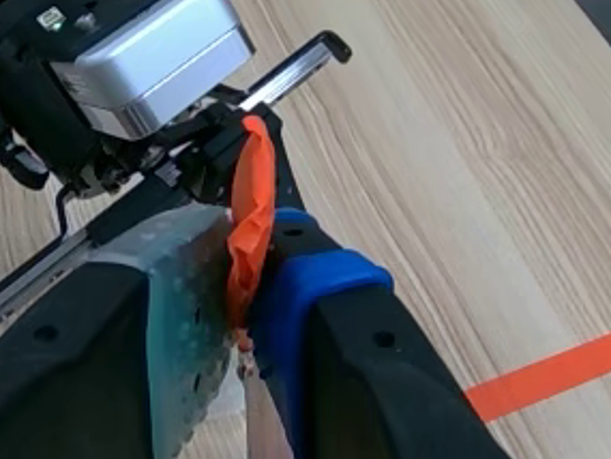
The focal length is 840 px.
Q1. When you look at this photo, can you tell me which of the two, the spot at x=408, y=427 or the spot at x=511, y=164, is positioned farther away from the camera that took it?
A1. The spot at x=511, y=164 is farther.

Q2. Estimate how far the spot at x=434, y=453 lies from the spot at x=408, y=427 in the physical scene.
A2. The distance is about 0.4 cm.

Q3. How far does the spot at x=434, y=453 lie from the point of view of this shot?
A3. That's 7.2 cm.

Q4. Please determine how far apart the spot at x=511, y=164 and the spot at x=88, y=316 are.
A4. Around 47.3 cm.

